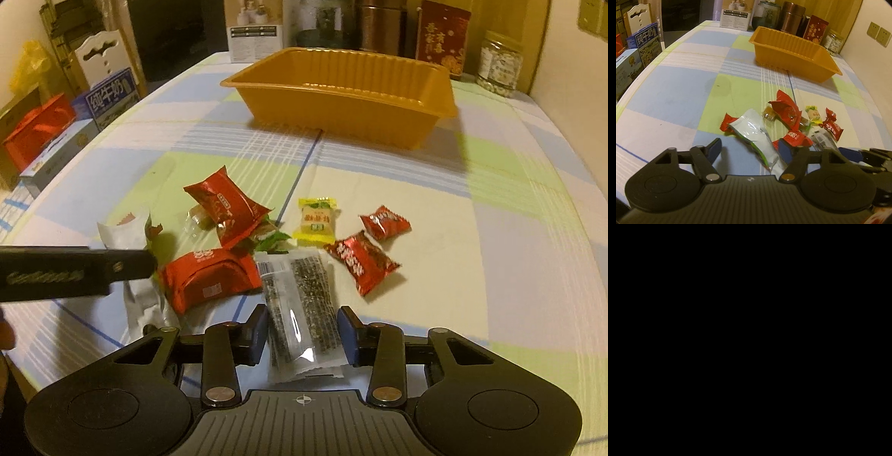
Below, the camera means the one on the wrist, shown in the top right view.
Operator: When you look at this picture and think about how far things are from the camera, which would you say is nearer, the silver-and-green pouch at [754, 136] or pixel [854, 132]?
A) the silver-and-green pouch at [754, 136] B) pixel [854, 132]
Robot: A) the silver-and-green pouch at [754, 136]
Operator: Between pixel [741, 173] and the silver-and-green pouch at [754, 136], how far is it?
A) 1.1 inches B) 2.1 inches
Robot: B) 2.1 inches
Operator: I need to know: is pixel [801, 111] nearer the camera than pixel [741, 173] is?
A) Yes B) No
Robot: B) No
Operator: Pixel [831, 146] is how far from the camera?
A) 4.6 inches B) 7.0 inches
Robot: B) 7.0 inches
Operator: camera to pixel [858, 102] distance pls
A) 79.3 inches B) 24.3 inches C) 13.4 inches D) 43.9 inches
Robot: C) 13.4 inches
